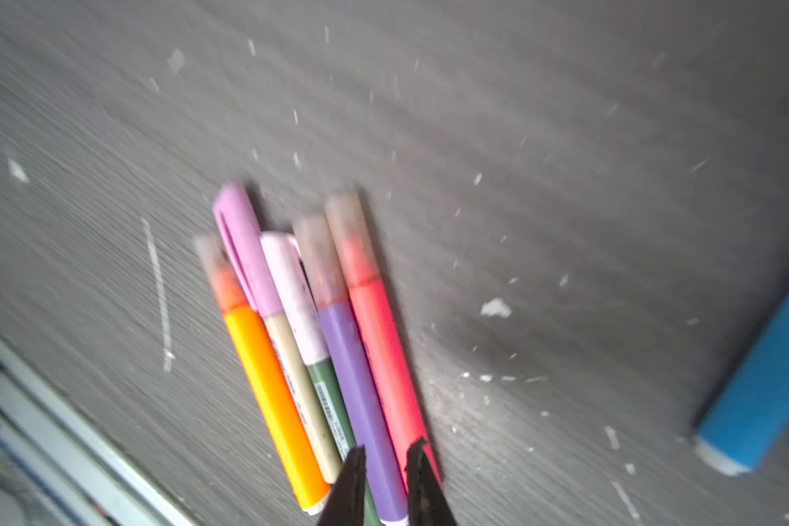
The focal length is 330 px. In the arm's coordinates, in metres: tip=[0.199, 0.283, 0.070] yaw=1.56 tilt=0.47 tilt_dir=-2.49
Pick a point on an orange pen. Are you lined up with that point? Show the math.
Orange pen: pixel (245, 324)
Spot straight below the gripper: (424, 381)
Offset right in the picture ≈ -0.080 m
Offset up in the picture ≈ 0.022 m
Picture right, in the arm's axes = (cos(yaw), sin(yaw)) = (cos(1.56), sin(1.56)) = (0.011, 1.000)
Picture up, in the arm's axes = (-sin(yaw), cos(yaw)) = (-1.000, 0.011)
Move = offset right · picture right + offset up · picture up = -0.080 · (0.011, 1.000) + 0.022 · (-1.000, 0.011) = (-0.023, -0.080) m
Goal = tip + move = (0.199, 0.283) + (-0.023, -0.080) = (0.176, 0.203) m
Length of the move = √((-0.023)² + (-0.080)²) = 0.083 m
Lined up (within 0.02 m)? 0.083 ≥ 0.02, so no
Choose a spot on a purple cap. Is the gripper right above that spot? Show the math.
Purple cap: pixel (238, 225)
Spot straight below the gripper: (424, 381)
Offset right in the picture ≈ -0.082 m
Offset up in the picture ≈ 0.064 m
Picture right, in the arm's axes = (cos(yaw), sin(yaw)) = (cos(1.56), sin(1.56)) = (0.011, 1.000)
Picture up, in the arm's axes = (-sin(yaw), cos(yaw)) = (-1.000, 0.011)
Move = offset right · picture right + offset up · picture up = -0.082 · (0.011, 1.000) + 0.064 · (-1.000, 0.011) = (-0.065, -0.081) m
Goal = tip + move = (0.199, 0.283) + (-0.065, -0.081) = (0.134, 0.202) m
Length of the move = √((-0.065)² + (-0.081)²) = 0.104 m
Lined up (within 0.02 m)? 0.104 ≥ 0.02, so no
